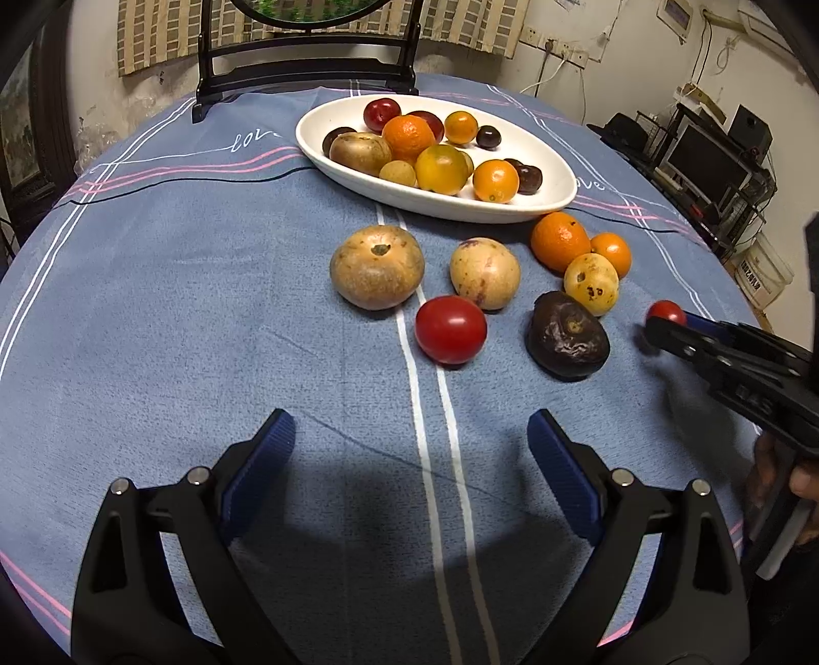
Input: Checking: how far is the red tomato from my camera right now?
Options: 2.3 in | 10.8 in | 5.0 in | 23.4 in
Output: 5.0 in
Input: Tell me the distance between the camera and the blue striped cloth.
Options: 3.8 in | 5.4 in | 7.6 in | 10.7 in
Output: 5.4 in
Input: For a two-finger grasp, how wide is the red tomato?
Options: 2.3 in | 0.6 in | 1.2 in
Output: 1.2 in
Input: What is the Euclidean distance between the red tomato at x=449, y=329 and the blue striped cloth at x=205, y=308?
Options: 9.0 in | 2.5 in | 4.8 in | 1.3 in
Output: 4.8 in
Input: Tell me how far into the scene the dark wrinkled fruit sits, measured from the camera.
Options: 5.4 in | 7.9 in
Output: 5.4 in
